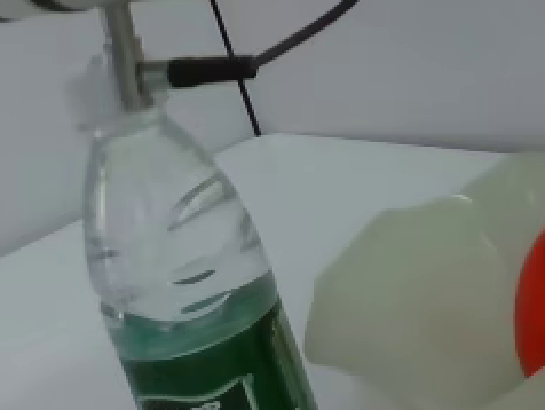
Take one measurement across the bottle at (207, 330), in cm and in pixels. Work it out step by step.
Real size ≈ 5.6 cm
Endpoints: (122, 360), (280, 306)
Size in the image = √((280 - 122)² + (360 - 306)²) = 167 px
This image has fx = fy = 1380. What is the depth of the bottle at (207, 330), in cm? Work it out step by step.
Distance from the camera = focal length · real size / size in the image = 1380 · 5.6 / 167 = 46.3 cm
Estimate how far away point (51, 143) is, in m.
0.970
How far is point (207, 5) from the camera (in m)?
1.017
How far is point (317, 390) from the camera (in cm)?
58.4
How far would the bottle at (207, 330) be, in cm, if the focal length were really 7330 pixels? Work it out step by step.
Distance from the camera = focal length · real size / size in the image = 7330 · 5.6 / 167 = 245.8 cm
